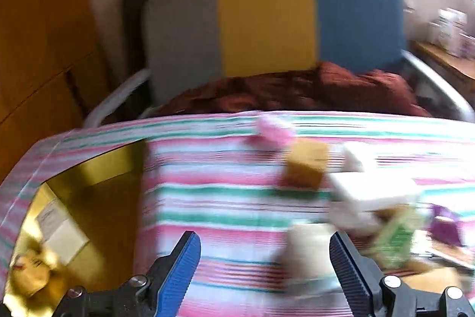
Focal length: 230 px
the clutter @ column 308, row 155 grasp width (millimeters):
52
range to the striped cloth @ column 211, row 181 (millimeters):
322
